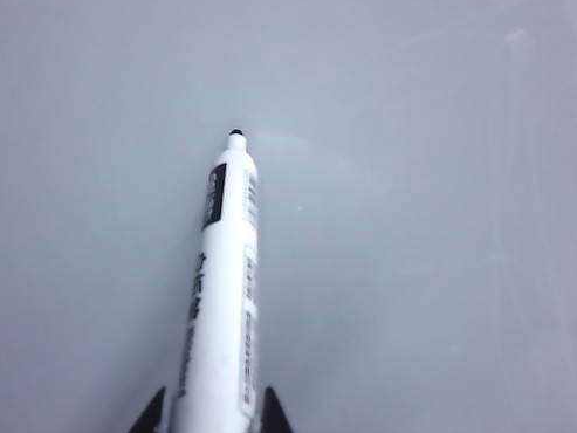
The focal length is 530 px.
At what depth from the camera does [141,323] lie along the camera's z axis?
216mm

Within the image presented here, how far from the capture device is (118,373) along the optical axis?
0.707 ft

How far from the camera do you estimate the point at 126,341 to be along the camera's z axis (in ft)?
0.707

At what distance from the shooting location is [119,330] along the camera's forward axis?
0.704 feet

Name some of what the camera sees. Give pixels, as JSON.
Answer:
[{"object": "marker pen", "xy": [220, 309]}, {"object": "whiteboard", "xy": [447, 88]}]

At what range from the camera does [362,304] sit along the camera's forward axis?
8.46 inches
